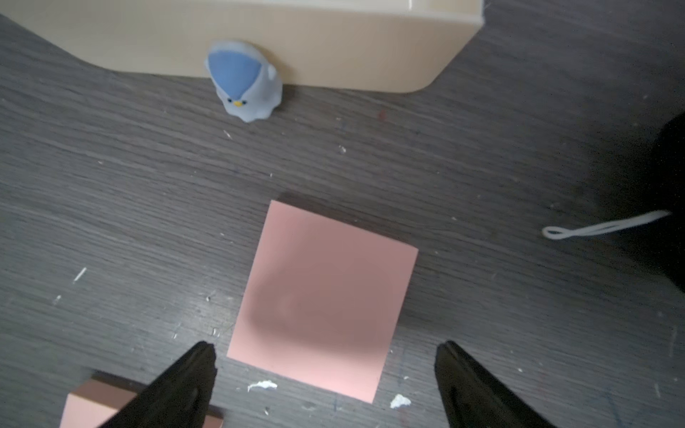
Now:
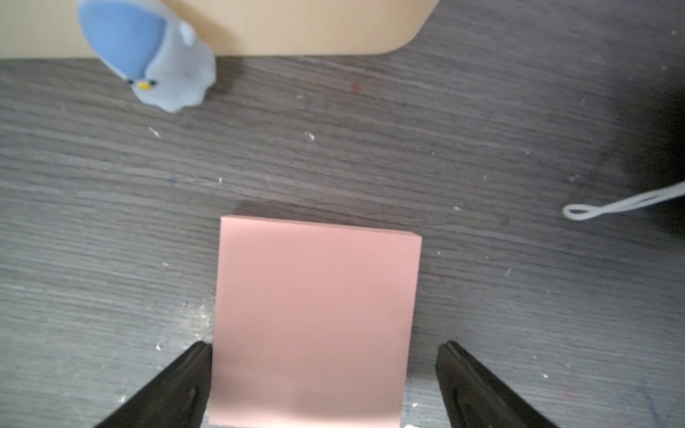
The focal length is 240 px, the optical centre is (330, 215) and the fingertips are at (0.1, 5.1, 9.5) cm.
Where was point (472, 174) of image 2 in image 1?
[468, 193]
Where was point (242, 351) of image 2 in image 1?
[263, 312]
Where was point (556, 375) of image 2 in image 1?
[529, 371]
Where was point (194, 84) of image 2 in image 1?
[267, 105]
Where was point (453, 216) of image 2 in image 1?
[451, 224]
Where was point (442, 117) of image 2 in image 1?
[448, 146]
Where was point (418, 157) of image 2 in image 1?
[426, 174]
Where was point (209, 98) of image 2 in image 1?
[272, 114]
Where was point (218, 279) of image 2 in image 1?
[257, 253]
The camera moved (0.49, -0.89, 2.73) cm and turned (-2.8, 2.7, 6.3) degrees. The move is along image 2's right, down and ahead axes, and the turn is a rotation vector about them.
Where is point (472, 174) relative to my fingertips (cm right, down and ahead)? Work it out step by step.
In image 1: (468, 193)
Lens distortion: small
Without the rotation = (468, 193) rotated by (2.8, -2.7, -6.3) degrees = (450, 168)
Disparity in x = 450 - 472 = -22 px
Pixels from centre = 450 - 330 = 120 px
Depth = (focal length · move right - pixels from centre · move ahead) / disparity = (240 · 0.49 - 120 · 2.73) / (-22) = (117.6 - 327.6) / (-22) = -210 / (-22) = 9.5 cm
Right of the camera = (x - centre x) · depth / focal length = (472 - 330) · 9.5 / 240 = 5.6 cm
Down from the camera = (y - centre y) · depth / focal length = (174 - 215) · 9.5 / 240 = -1.6 cm
From the fingertips = (right, down, depth) - fingertips = (5.6, -1.6, 9.5) - (0.1, 5.1, 9.5) = (5.5, -6.7, 0.0) cm
Between the fingers? no
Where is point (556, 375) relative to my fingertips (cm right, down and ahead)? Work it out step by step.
In image 1: (529, 371)
Lens distortion: small
Without the rotation = (529, 371) rotated by (2.8, -2.7, -6.3) degrees = (520, 329)
Disparity in y = 329 - 375 = -46 px
Pixels from centre = 329 - 215 = 114 px
Depth = (focal length · move down - pixels from centre · move ahead) / disparity = (240 · (-0.89) - 114 · 2.73) / (-46) = (-213.6 - 311.22) / (-46) = -524.82 / (-46) = 11.4 cm
Right of the camera ≈ 10.8 cm
Down from the camera ≈ 7.1 cm
From the fingertips = (right, down, depth) - fingertips = (10.8, 7.1, 11.4) - (0.1, 5.1, 9.5) = (10.7, 2.0, 1.9) cm
Between the fingers? no
